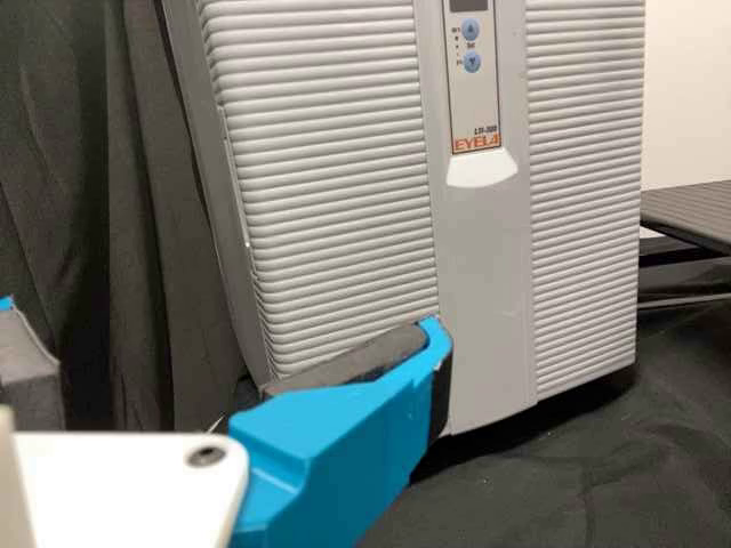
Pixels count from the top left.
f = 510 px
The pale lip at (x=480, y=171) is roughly 2.1 cm across.
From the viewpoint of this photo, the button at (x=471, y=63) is 32.0 cm away.
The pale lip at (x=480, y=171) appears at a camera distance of 33.6 cm.
